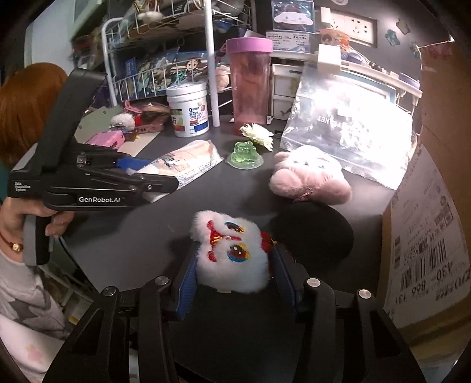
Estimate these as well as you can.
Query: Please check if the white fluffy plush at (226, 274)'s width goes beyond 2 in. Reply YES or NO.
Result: NO.
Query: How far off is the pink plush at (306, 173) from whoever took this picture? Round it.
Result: About 6 in.
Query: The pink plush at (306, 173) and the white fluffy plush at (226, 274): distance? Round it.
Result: About 4 in.
